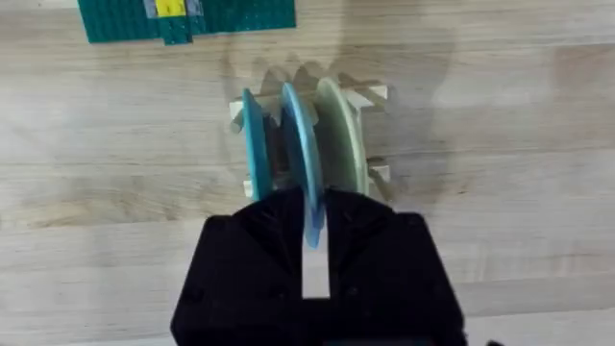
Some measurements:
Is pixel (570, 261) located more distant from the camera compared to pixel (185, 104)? Yep
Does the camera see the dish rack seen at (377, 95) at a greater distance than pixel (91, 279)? Nope
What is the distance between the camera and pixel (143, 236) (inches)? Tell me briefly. That's 13.0 in.
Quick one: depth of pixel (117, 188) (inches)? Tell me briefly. 12.4 in or so.
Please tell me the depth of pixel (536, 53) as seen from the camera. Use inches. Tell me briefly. Close to 11.4 in.
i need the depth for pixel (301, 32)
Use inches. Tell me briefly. 10.9 in from the camera.
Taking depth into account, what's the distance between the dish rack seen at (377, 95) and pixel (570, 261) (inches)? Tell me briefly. They're about 10.7 in apart.
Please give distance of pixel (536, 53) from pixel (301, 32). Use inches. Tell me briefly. About 7.6 in apart.
